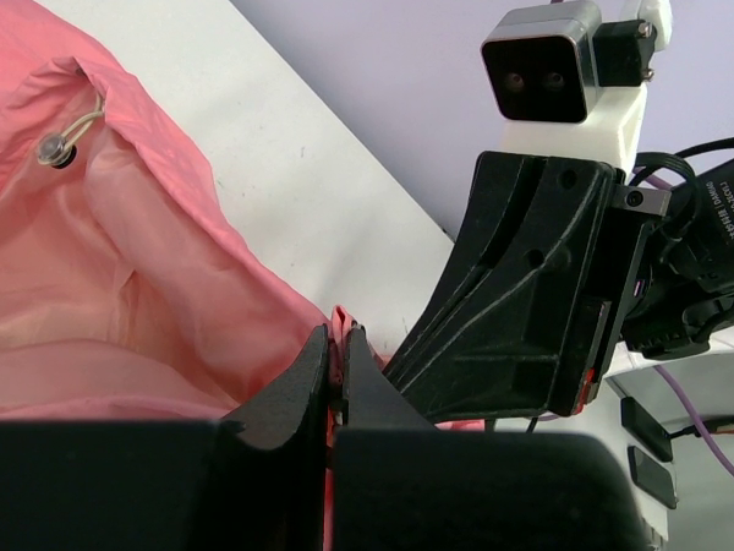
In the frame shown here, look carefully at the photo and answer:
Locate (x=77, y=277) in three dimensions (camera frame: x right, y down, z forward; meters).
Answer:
(-0.221, 0.001, 0.360)

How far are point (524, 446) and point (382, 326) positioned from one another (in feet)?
1.92

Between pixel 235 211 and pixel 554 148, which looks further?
pixel 235 211

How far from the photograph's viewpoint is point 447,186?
30.85 inches

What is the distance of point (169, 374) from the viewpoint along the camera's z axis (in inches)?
13.86

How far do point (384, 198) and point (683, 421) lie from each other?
0.76m

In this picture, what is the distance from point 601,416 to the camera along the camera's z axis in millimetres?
846

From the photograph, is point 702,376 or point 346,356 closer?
point 346,356

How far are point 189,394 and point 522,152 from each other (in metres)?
0.28

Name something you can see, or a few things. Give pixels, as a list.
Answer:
- cord toggle (56, 147)

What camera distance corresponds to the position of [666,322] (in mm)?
273

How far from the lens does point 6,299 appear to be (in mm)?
334

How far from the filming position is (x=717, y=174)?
220 mm

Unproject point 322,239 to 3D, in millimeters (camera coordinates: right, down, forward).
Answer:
(-57, -46, 610)

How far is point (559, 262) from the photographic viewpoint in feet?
0.58

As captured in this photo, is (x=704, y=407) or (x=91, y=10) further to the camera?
(x=704, y=407)

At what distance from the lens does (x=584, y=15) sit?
17.5cm

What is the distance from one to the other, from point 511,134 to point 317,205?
0.43m
